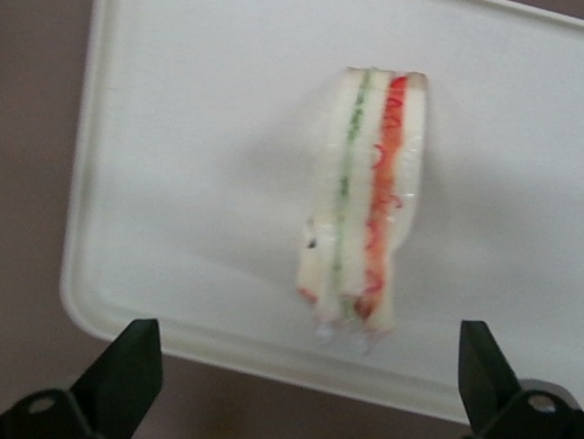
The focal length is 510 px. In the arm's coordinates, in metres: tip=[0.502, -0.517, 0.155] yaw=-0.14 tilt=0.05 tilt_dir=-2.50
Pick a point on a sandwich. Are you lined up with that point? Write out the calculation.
Sandwich: pixel (368, 205)
Where the gripper would land: (335, 219)
Error right in the picture ≈ 0.019 m
Error up in the picture ≈ 0.010 m
Picture right, in the arm's axes = (cos(yaw), sin(yaw)) = (cos(-0.14), sin(-0.14)) = (0.990, -0.140)
Picture up, in the arm's axes = (-sin(yaw), cos(yaw)) = (0.140, 0.990)
Move = error right * picture right + error up * picture up = 0.019 * (0.990, -0.140) + 0.010 * (0.140, 0.990) = (0.020, 0.007) m
Target = tip + move = (0.502, -0.517) + (0.020, 0.007) = (0.522, -0.510) m
Distance to move = sqrt(0.020^2 + 0.007^2) = 0.021 m
Lined up (within 0.02 m)? 0.021 >= 0.02, so no
